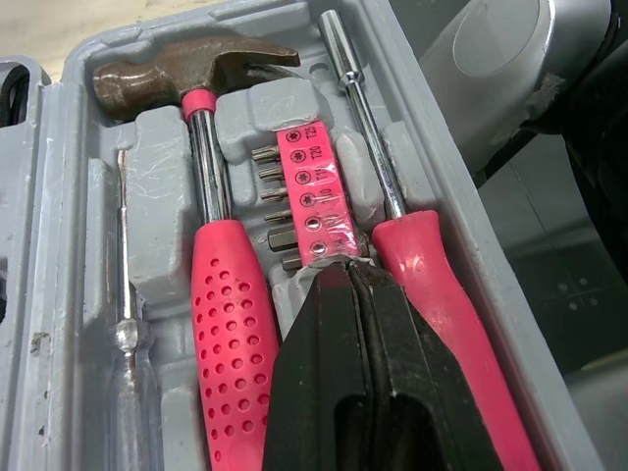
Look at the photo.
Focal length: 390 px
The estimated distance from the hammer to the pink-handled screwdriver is 70 millimeters.
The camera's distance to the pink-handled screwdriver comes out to 99 millimeters.
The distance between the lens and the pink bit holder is 111 millimeters.
